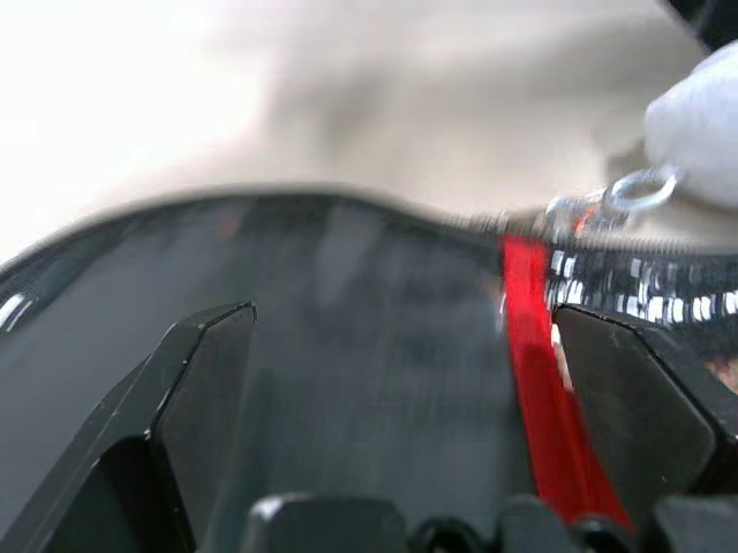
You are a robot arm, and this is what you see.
camera-to-point at (679, 286) distance: 4 inches
the point at (151, 394)/the point at (234, 331) farther from lens: the point at (234, 331)
the point at (596, 270) distance from lens: 5 inches
the point at (698, 372) to the point at (151, 394) dist: 3 inches
the point at (698, 372) depth from viewpoint: 3 inches
the point at (486, 263) depth from viewpoint: 5 inches
straight-line distance the point at (486, 263) to the point at (596, 270): 1 inch
the point at (597, 459) depth (from camera): 3 inches
